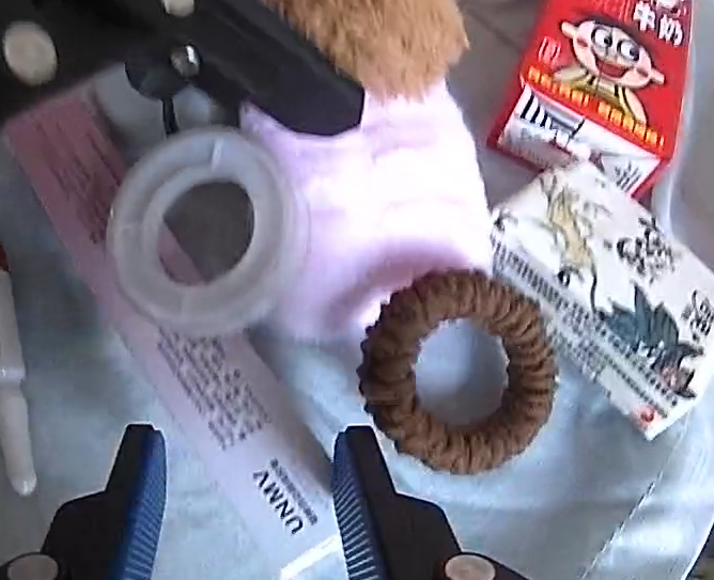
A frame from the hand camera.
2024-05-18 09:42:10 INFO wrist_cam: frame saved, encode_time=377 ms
How far is the spot at (213, 394) from where the picture was taken? A rough figure will do. Reply in plain English.
The estimated depth of the spot at (213, 394) from the camera is 14 cm.
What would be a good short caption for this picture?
Gripper over a cluttered pale blue cloth
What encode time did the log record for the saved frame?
377 ms
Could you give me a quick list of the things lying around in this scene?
Tape roll, brown scrunchie, fluffy pink item, red carton, white illustrated box, long pink packet
Need the farther of the point at (474, 63) and the point at (389, 145) from the camera. Reply in plain English.
Between the point at (474, 63) and the point at (389, 145), the greater distance from the camera belongs to the point at (474, 63).
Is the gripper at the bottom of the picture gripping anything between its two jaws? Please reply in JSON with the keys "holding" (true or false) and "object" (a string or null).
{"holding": false, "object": null}
Looking at this photo, what's the depth of the point at (592, 18)? A rough figure will do. Reply in plain English.
The point at (592, 18) lies at roughly 18 cm from the camera.
